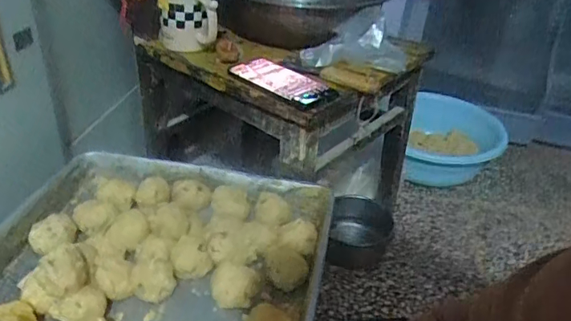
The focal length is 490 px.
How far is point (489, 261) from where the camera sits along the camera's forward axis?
102.2 centimetres

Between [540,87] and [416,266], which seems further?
[540,87]

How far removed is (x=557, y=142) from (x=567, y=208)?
26.4 centimetres

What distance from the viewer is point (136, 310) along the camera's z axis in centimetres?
56.0

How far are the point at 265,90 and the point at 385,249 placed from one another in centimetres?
50.3

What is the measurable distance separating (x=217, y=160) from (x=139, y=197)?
62.1 centimetres

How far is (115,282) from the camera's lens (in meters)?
0.563

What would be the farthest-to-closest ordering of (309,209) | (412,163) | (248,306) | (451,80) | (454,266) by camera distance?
1. (451,80)
2. (412,163)
3. (454,266)
4. (309,209)
5. (248,306)

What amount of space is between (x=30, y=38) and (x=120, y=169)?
0.220 m

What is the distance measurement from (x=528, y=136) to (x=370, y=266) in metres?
0.693

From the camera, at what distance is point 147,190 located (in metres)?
0.685

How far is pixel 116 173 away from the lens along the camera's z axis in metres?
0.749

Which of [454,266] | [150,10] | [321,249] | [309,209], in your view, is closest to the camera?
[321,249]

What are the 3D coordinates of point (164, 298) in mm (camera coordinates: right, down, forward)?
(-139, 157, 563)

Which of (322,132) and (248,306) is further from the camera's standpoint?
(322,132)

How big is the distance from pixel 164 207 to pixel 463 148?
106.5cm

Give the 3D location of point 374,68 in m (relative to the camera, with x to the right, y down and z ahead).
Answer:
(0.145, -0.148, 0.797)

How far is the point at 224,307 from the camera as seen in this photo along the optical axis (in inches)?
22.10

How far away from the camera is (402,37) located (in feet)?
3.059

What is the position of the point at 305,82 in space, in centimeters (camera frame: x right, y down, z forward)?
(2.9, -11.2, 70.6)

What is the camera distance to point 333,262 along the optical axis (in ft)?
3.250

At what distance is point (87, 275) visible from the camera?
55.8cm

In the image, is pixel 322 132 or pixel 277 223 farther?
pixel 322 132
